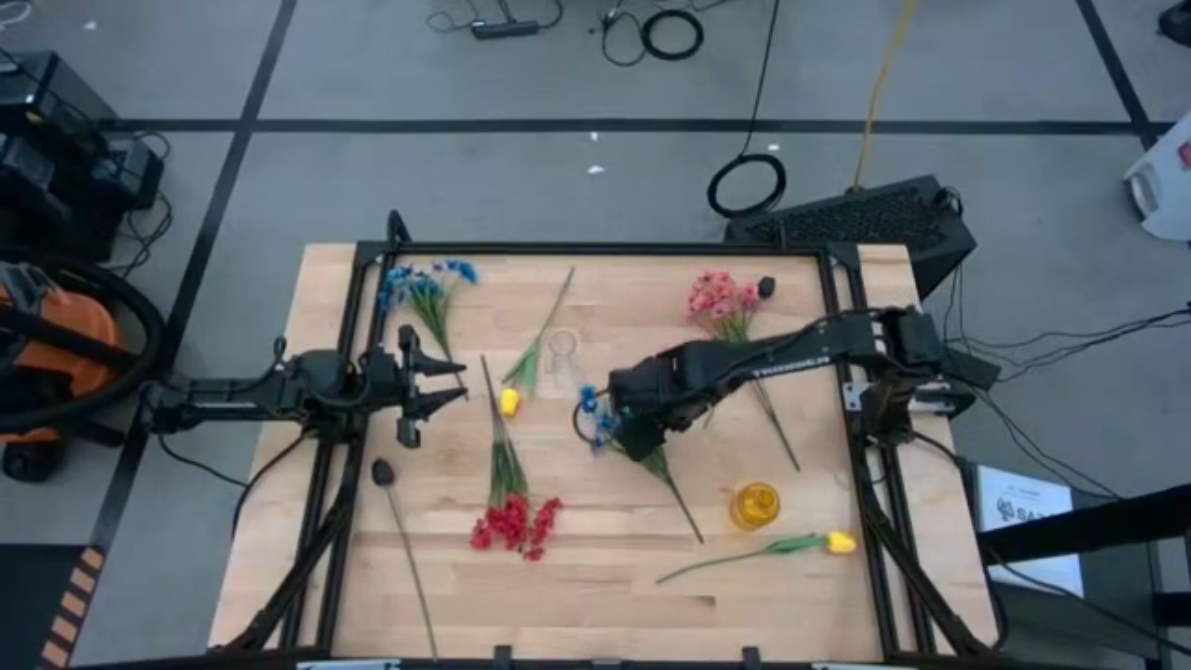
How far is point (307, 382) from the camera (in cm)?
77.9
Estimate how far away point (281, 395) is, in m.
0.85
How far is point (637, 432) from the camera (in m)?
0.87
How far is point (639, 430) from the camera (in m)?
0.87
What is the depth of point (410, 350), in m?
0.90
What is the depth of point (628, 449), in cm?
86.3
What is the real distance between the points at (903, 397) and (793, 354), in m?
0.24
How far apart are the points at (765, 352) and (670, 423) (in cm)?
21.5
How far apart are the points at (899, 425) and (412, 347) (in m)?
0.74
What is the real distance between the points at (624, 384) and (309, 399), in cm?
45.0
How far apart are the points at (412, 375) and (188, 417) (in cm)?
36.8
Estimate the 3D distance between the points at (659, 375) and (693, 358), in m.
0.06
